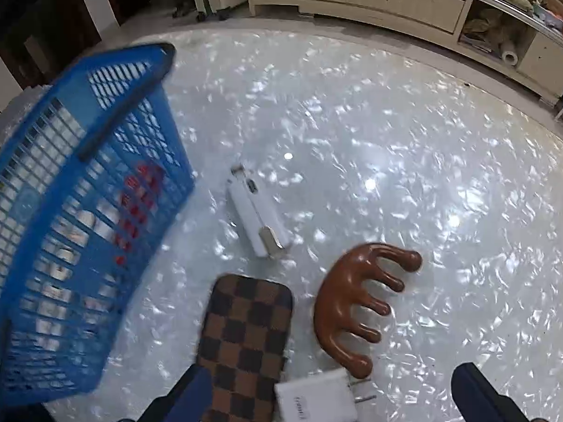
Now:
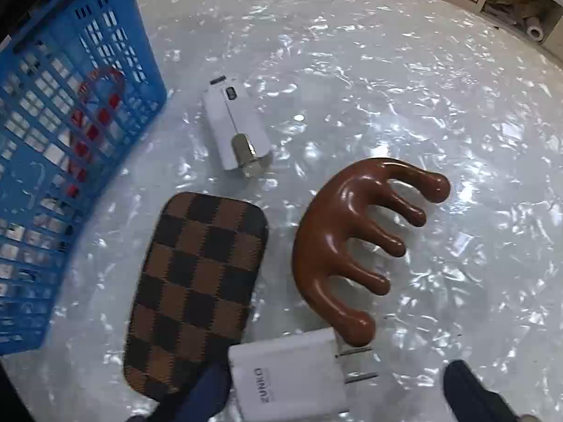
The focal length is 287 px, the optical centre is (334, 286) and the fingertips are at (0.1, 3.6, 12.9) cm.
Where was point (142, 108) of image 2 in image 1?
[177, 192]
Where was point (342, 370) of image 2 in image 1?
[352, 395]
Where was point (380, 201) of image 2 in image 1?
[371, 276]
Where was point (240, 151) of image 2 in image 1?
[267, 242]
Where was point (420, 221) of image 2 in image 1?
[400, 288]
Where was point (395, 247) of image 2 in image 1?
[383, 309]
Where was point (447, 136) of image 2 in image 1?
[420, 213]
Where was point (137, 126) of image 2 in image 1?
[172, 206]
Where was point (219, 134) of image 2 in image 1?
[247, 224]
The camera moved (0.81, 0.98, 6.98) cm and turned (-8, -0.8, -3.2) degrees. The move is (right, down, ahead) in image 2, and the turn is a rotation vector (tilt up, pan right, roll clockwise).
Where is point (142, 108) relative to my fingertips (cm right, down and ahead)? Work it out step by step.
Match in image 1: (177, 192)
Lens distortion: too large to triangulate
Estimated depth ≈ 16.1 cm
Right of the camera ≈ -15.7 cm
Down from the camera ≈ -14.6 cm
From the fingertips = (right, down, depth) − fingertips = (-15.7, -14.6, 16.1) − (0.1, 3.6, 12.9) = (-15.8, -18.2, 3.2) cm
Is that point where the fingertips would close? no
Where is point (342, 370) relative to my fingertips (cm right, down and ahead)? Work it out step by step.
Match in image 1: (352, 395)
Lens distortion: too large to triangulate
Estimated depth ≈ 12.2 cm
Right of the camera = (x − centre x) × depth ÷ focal length = (342 − 334) × 12.2 ÷ 287 = 0.3 cm
Down from the camera = (y − centre y) × depth ÷ focal length = (370 − 286) × 12.2 ÷ 287 = 3.6 cm
From the fingertips = (right, down, depth) − fingertips = (0.3, 3.6, 12.2) − (0.1, 3.6, 12.9) = (0.2, 0.0, -0.7) cm
Is that point where the fingertips would close? yes
